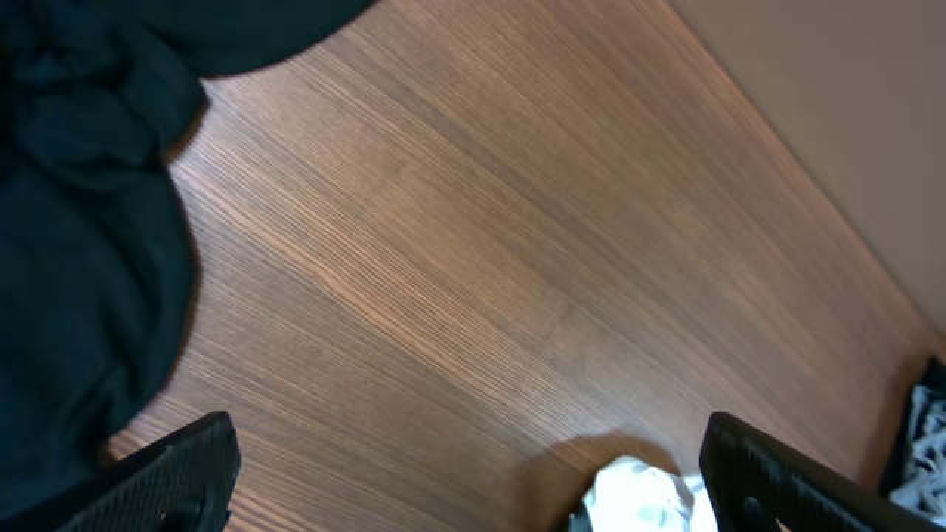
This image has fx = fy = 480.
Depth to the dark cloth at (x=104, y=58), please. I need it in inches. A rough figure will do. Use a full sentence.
The distance between the lens and the dark cloth at (x=104, y=58) is 9 inches.
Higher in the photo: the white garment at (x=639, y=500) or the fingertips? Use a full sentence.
The fingertips are higher in the photo.
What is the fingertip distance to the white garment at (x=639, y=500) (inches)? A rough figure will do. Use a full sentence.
Distance from the claw tips to the white garment at (x=639, y=500) is estimated at 14 inches.
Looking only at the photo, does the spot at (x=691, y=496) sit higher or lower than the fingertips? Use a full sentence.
In the photo, the spot at (x=691, y=496) appears lower than the fingertips.
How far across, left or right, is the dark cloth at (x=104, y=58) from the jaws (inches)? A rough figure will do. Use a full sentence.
The sideways correction needed to align the end effector with the dark cloth at (x=104, y=58) is 7 inches left.
